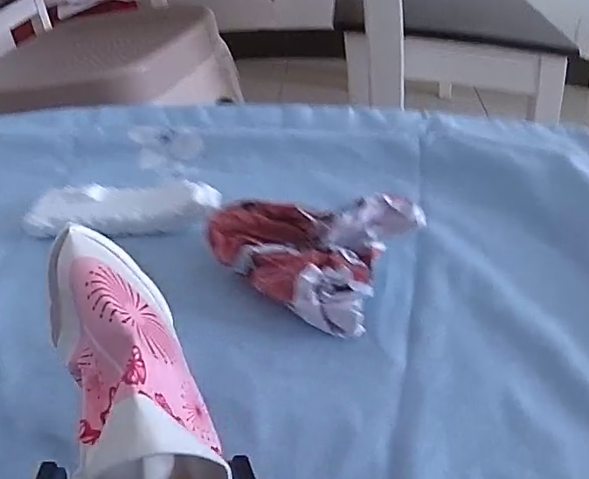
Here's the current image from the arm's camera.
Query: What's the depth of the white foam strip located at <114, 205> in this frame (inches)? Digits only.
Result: 10.2
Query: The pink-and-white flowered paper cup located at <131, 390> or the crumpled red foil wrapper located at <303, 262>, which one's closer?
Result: pink-and-white flowered paper cup
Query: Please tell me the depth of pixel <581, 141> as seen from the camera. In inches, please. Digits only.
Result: 11.8
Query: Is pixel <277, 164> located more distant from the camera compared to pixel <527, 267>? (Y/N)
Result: Y
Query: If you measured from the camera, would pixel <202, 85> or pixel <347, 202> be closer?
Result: pixel <347, 202>
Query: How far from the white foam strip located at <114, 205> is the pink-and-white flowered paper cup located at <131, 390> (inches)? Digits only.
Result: 6.9
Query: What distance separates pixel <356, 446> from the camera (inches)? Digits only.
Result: 6.8
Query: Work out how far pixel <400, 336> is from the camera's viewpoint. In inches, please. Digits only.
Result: 8.2
